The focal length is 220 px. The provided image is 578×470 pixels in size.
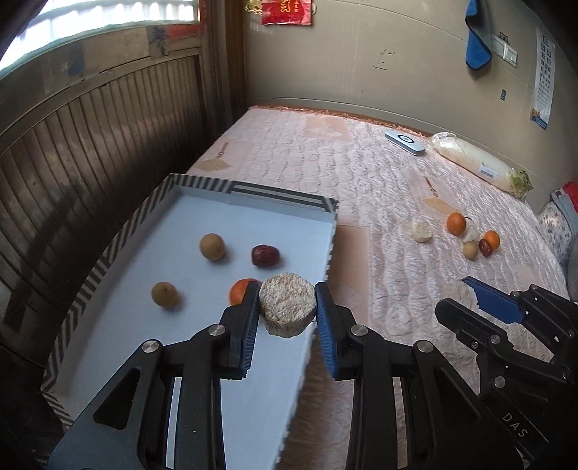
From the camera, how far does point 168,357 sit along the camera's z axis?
0.215ft

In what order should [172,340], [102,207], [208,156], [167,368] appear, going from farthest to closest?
[208,156], [102,207], [172,340], [167,368]

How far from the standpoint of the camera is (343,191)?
1.012ft

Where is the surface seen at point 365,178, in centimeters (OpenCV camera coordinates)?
(12.8, -9.3, 33.3)

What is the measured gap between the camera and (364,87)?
2.001 feet

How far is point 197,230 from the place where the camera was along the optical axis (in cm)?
24.9

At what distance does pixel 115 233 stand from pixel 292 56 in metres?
0.728

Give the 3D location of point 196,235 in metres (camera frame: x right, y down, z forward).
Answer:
(-0.103, 0.000, 0.243)

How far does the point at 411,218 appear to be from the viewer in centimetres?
27.9

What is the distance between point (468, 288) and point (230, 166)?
0.354 meters

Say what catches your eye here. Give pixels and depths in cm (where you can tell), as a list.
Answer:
- dark slatted wooden wall (90, 145)
- red date (264, 256): 20.9 cm
- rough beige round chunk (287, 315): 10.1 cm
- striped-rimmed tray (108, 260): 18.5 cm
- orange (240, 291)

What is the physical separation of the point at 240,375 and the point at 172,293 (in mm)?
141

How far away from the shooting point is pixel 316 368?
157mm

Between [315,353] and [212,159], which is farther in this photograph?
[212,159]

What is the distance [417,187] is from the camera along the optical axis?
33.1 centimetres

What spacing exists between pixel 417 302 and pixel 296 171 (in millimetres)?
252

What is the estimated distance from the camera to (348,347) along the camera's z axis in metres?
0.074

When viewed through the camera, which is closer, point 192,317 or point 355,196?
point 192,317
